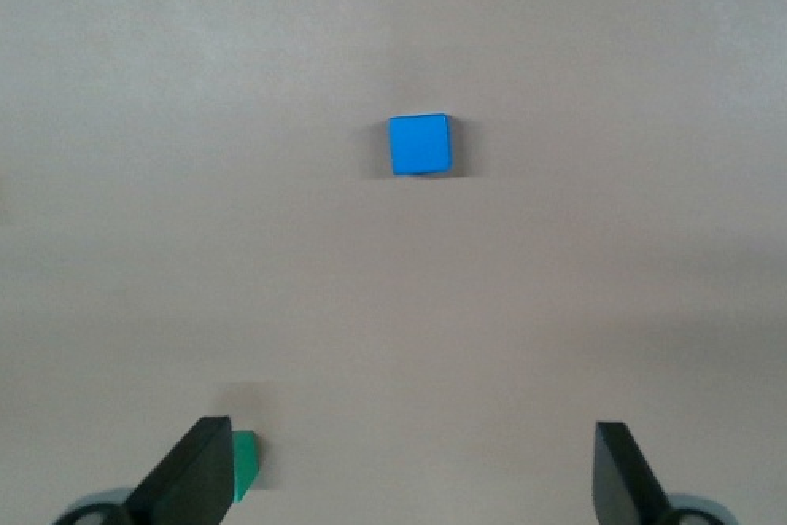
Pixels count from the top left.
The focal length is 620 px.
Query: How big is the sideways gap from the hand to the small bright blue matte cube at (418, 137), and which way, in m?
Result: 0.021 m to the left
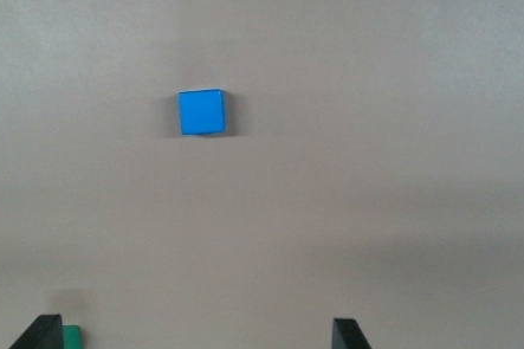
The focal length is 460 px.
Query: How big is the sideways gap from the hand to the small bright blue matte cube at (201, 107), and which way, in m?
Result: 0.021 m to the left
